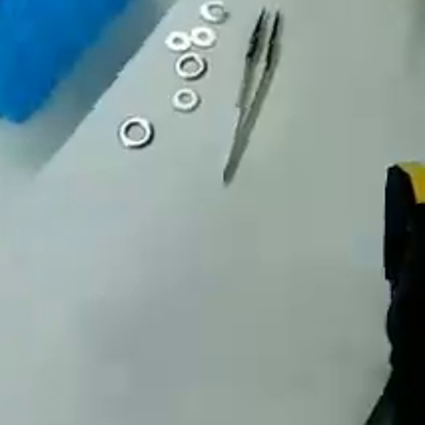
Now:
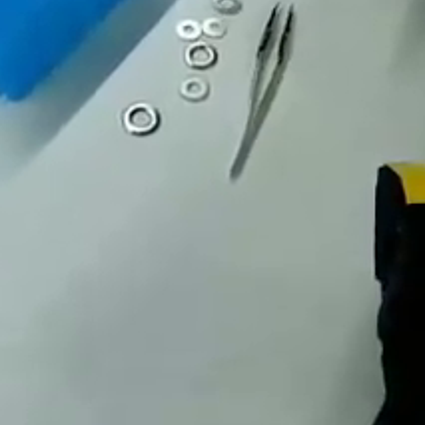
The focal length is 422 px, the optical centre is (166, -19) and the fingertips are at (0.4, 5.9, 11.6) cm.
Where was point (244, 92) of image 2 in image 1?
[233, 100]
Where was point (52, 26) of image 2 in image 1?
[44, 49]
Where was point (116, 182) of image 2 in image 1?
[114, 196]
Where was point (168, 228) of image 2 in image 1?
[164, 238]
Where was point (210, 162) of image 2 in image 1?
[204, 170]
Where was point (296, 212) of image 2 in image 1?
[288, 217]
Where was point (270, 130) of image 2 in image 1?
[260, 134]
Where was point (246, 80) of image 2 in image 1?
[235, 88]
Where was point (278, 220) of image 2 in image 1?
[270, 226]
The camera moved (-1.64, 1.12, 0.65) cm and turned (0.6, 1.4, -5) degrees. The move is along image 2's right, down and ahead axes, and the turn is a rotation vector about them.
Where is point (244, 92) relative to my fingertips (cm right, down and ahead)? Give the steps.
In image 1: (233, 100)
Lens distortion: small
Corrected for the turn = (233, 100) rotated by (-0.6, -1.4, 5) degrees = (212, 109)
Shift in x = 212 - 244 = -32 px
Pixels from centre = 212 - 166 = 46 px
Depth = (focal length · move right - pixels from centre · move ahead) / shift = (422 · (-1.64) - 46 · 0.65) / (-32) = (-692.08 - 29.9) / (-32) = -721.98 / (-32) = 22.6 cm
Right of the camera ≈ 4.3 cm
Down from the camera ≈ 6.2 cm
From the fingertips = (right, down, depth) - fingertips = (4.3, 6.2, 22.6) - (0.4, 5.9, 11.6) = (3.9, 0.3, 11.0) cm
Between the fingers? no
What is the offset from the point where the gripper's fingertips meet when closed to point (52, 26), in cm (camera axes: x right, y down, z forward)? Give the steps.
In image 1: (44, 49)
Lens distortion: too large to triangulate
Estimated depth ≈ 21.9 cm
Right of the camera ≈ -6.1 cm
Down from the camera ≈ 2.4 cm
From the fingertips = (right, down, depth) - fingertips = (-6.1, 2.4, 21.9) - (0.4, 5.9, 11.6) = (-6.5, -3.5, 10.3) cm
Between the fingers? no
